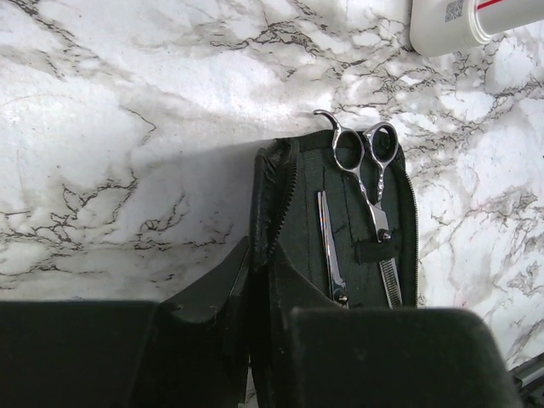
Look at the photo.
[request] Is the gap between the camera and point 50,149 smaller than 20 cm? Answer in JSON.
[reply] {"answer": true}
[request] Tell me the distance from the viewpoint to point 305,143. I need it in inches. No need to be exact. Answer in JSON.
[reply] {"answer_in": 8}
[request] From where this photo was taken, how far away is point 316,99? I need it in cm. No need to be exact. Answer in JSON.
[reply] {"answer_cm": 20}
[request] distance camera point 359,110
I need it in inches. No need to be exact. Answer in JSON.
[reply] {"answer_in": 9}
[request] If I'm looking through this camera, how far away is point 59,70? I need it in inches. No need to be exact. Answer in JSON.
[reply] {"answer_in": 5}
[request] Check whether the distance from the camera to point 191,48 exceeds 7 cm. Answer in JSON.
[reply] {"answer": true}
